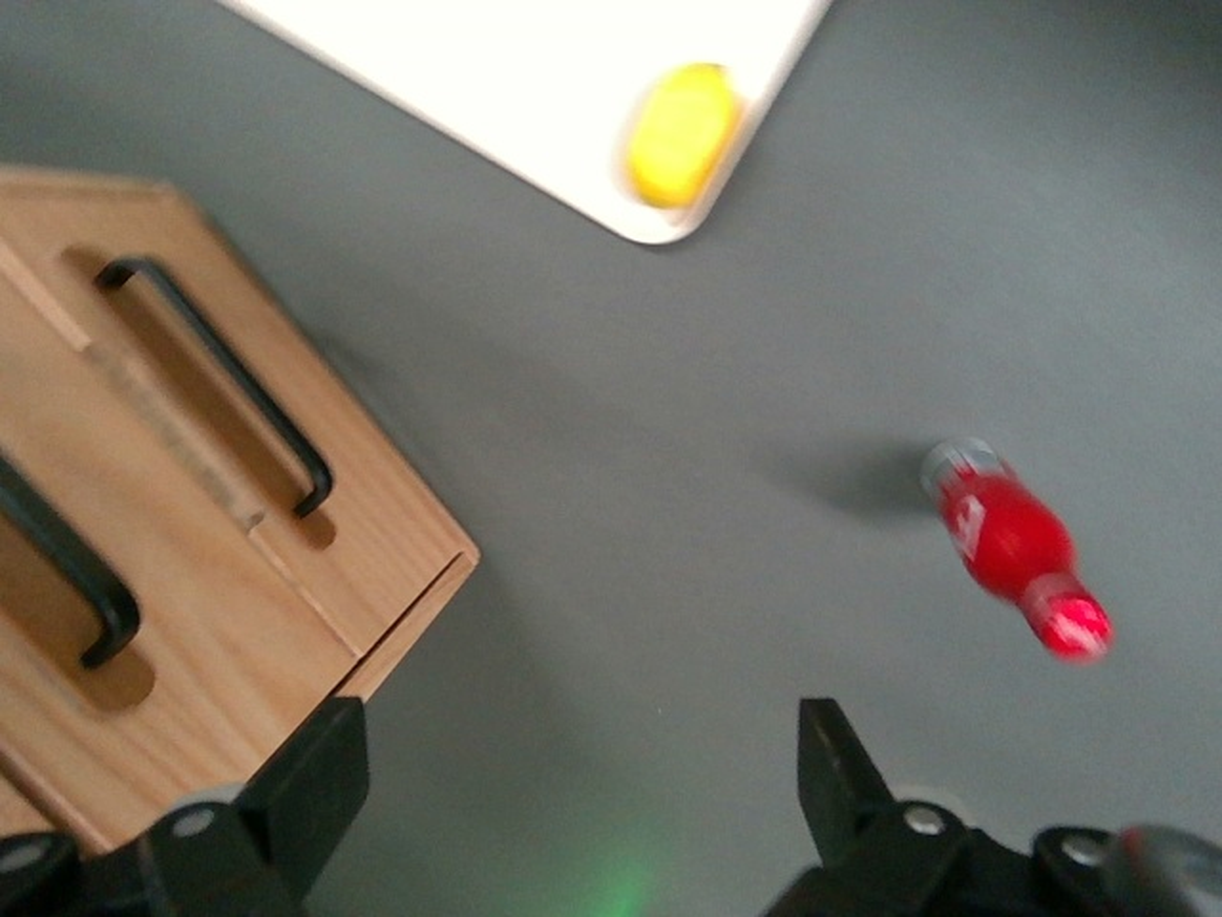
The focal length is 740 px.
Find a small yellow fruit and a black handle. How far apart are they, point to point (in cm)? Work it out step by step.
Small yellow fruit: pixel (690, 115), depth: about 40.3 cm
Black handle: pixel (117, 610), depth: about 27.6 cm
Difference across the image: about 33.7 cm
Depth difference = 40.3 - 27.6 = 12.7 cm
Total distance = sqrt(difference across the image^2 + depth difference^2) = sqrt(33.7^2 + 12.7^2) = 36.0 cm
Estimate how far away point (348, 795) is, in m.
0.134
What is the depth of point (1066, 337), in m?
0.445
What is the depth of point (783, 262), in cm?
46.1
